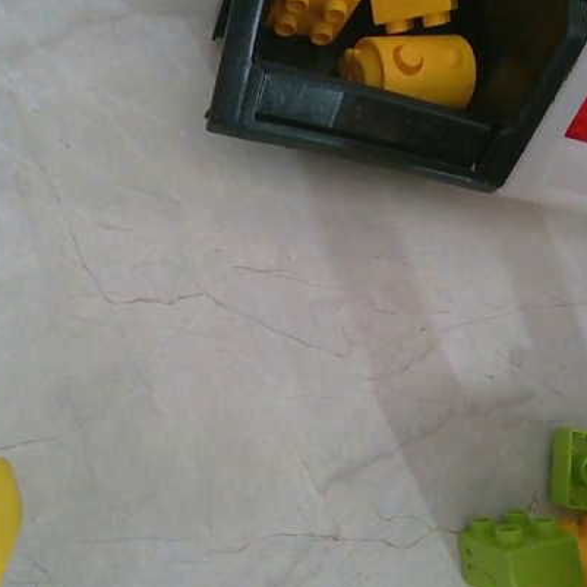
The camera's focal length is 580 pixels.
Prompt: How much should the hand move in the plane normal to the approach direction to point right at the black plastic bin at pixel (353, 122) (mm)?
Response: right: 19 / up: 29

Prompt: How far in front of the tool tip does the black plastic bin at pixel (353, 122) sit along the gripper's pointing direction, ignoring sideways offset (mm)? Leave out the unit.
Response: 143

